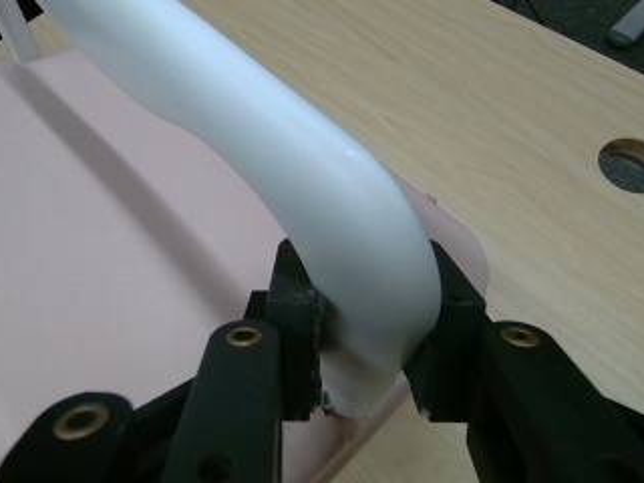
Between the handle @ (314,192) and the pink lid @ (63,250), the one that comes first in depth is the handle.
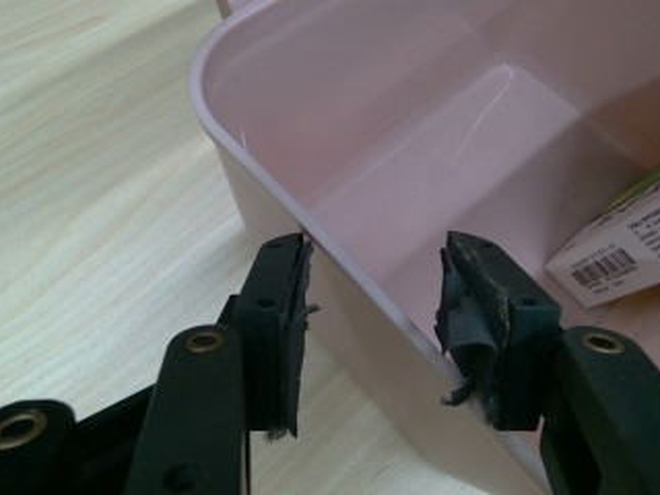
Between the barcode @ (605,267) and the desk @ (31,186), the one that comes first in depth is the barcode.
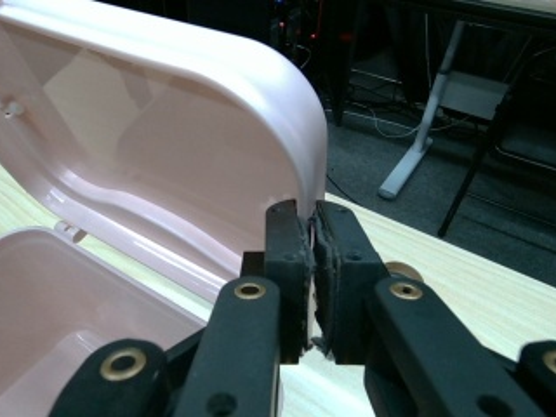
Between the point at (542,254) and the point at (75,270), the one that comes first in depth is the point at (75,270).
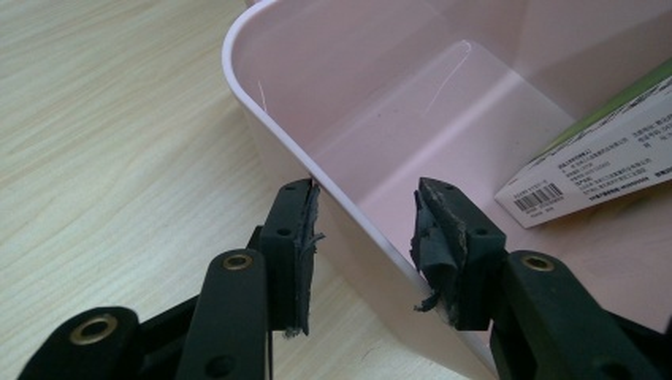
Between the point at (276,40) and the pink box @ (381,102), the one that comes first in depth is the point at (276,40).
